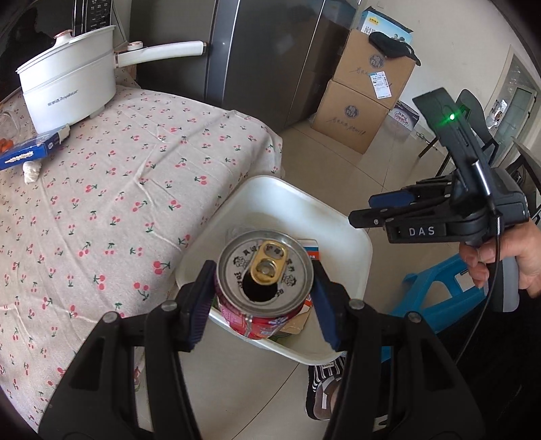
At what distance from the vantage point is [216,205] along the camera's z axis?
0.738 ft

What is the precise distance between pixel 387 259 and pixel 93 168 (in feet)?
2.66

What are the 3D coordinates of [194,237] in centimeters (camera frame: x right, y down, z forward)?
(-6.8, 2.4, 20.1)

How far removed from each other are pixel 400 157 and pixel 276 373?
1.42 m

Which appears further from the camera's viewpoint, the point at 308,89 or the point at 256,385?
the point at 308,89

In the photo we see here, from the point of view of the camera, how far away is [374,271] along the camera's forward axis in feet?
1.90

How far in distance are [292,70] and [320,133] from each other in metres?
0.46

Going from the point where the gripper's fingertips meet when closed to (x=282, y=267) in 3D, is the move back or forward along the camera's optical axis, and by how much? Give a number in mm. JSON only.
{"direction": "back", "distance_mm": 31}

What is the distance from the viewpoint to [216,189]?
0.740 feet

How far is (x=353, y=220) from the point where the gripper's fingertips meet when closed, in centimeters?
11.7

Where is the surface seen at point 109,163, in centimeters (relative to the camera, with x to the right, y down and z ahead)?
(-20.4, -6.7, 21.8)

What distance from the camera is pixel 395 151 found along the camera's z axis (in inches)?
46.89

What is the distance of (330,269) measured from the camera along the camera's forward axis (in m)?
0.38

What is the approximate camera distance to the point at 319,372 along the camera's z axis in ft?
1.07

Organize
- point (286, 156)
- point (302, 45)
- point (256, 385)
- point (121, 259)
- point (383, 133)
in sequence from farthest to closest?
point (383, 133)
point (286, 156)
point (302, 45)
point (256, 385)
point (121, 259)

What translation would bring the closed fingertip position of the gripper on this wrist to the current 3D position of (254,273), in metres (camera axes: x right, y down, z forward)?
(-0.003, -0.006, -0.035)

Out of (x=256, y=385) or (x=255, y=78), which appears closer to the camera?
(x=256, y=385)

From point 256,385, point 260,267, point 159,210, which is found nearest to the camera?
point 260,267

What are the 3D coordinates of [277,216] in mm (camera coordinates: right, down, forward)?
(28, 5, 373)

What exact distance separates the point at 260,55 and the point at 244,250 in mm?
547

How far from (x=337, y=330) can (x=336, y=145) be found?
105.7 centimetres

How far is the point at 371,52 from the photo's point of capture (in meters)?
0.61

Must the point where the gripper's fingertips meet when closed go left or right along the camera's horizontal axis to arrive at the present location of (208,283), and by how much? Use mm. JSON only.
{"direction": "left", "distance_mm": 26}

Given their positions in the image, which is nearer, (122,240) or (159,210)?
(122,240)

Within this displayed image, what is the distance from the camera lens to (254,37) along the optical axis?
370mm

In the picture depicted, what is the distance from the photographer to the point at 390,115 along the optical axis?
173.6 cm

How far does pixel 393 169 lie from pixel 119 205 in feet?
4.14
